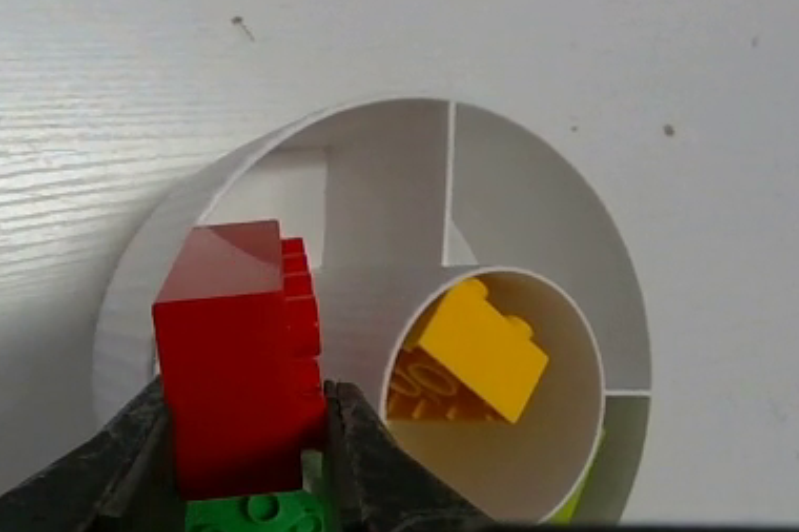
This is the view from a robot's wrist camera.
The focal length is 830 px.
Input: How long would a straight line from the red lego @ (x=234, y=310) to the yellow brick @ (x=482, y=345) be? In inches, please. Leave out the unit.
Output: 3.1
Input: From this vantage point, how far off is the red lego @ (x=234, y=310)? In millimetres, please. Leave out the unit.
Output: 130
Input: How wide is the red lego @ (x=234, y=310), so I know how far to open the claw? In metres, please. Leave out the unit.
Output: 0.026
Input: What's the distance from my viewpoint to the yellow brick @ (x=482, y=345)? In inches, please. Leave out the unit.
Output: 7.4
